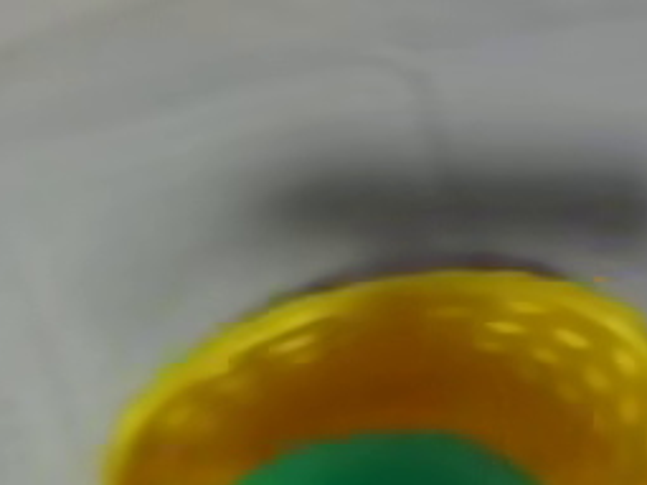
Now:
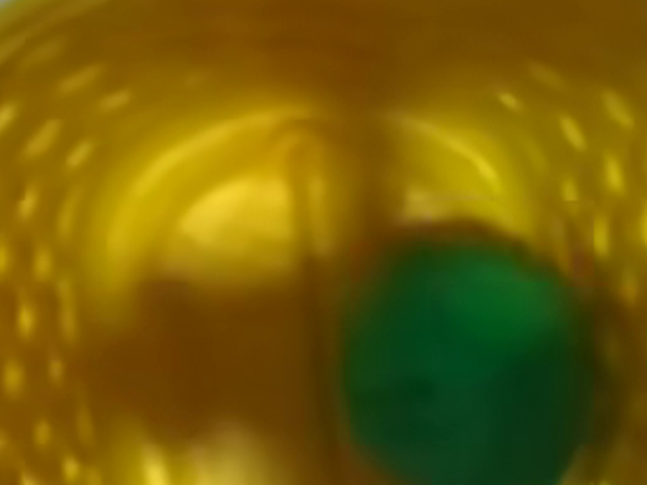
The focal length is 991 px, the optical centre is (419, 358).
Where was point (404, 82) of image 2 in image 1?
[448, 361]
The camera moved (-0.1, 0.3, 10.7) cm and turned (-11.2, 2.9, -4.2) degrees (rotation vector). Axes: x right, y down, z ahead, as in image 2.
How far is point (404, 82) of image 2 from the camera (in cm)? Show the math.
In image 1: (448, 361)
Lens distortion: too large to triangulate
Estimated depth ≈ 26.3 cm
